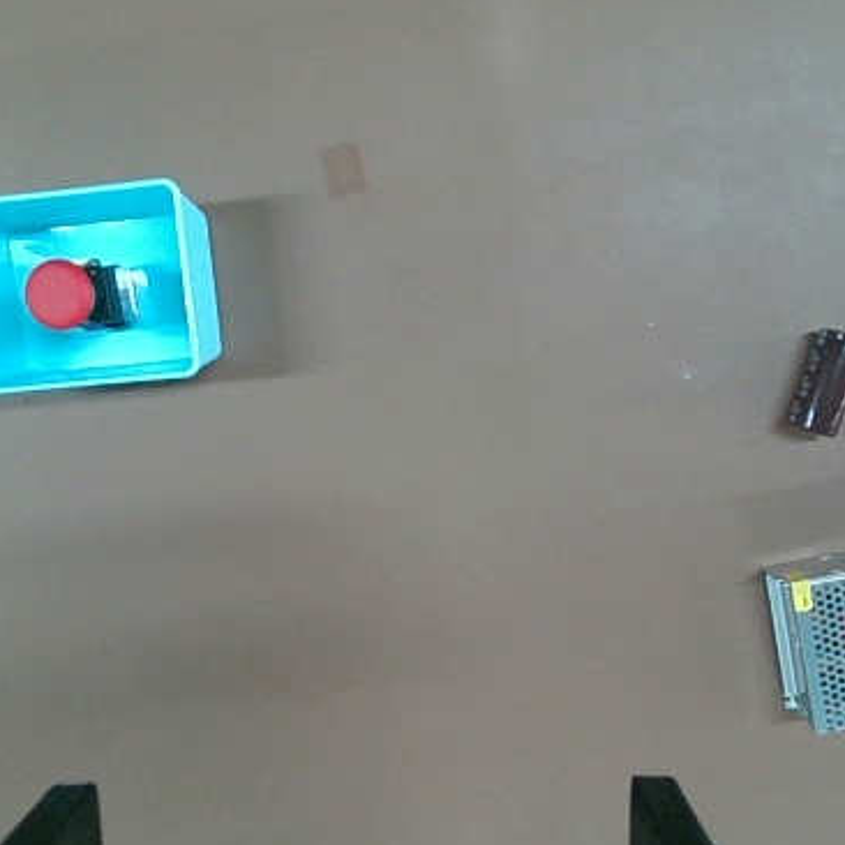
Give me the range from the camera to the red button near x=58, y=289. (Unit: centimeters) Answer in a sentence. The distance from the camera to the red button near x=58, y=289 is 48.7 cm.
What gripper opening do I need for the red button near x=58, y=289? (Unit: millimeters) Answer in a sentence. The estimated width of the red button near x=58, y=289 is 37 mm.
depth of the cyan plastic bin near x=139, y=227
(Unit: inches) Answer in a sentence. From where the picture was taken, the cyan plastic bin near x=139, y=227 is about 21.9 in away.
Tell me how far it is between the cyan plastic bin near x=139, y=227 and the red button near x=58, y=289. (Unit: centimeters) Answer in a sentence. In the real scene, the cyan plastic bin near x=139, y=227 and the red button near x=58, y=289 are separated by 9.0 cm, point to point.
